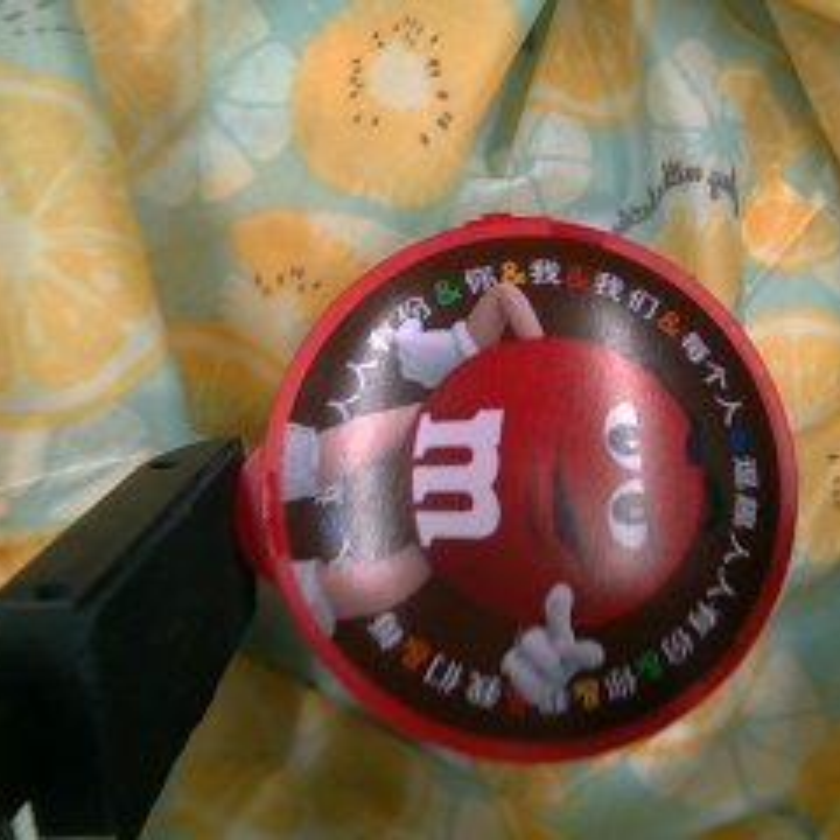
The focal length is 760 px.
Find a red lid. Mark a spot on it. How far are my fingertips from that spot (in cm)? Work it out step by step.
Where the fingertips would meet: pixel (548, 464), depth ≈ 11.2 cm
Red lid: pixel (519, 495), depth ≈ 7.3 cm
Forward = object depth − fingertip depth = 7.3 − 11.2 = -3.9 cm
Right of the fingertips ≈ -0.6 cm
Down from the fingertips ≈ 0.1 cm
Distance = √(forward² + right² + down²) = √((-3.9)² + (-0.6)² + 0.1²) = 3.9 cm
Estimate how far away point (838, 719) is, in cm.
15.7
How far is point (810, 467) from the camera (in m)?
0.147
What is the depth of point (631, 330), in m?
0.076
